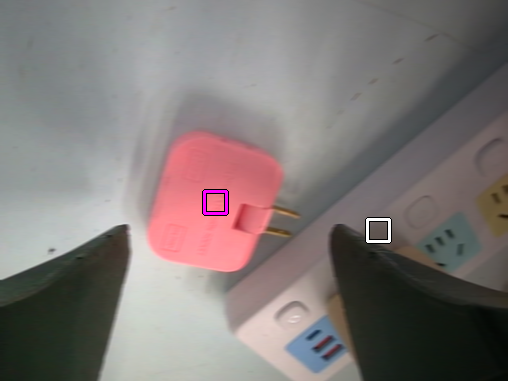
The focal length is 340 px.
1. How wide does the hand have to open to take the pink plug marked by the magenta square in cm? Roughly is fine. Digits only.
6
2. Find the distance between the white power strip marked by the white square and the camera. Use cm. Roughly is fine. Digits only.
17
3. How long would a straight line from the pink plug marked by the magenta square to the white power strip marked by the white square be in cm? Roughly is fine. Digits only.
8
